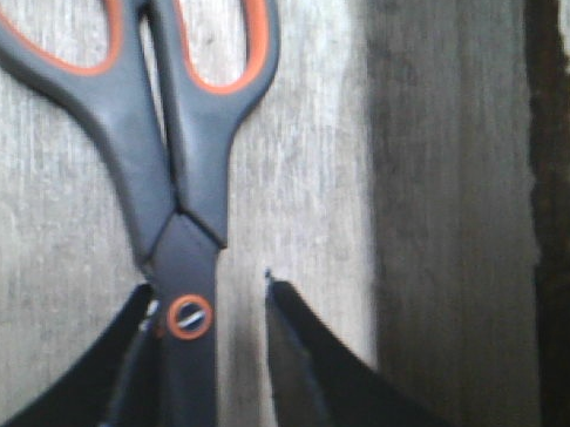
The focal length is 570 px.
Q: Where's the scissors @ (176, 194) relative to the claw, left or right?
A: Left.
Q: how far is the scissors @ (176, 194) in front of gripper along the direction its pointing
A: About 33 mm.
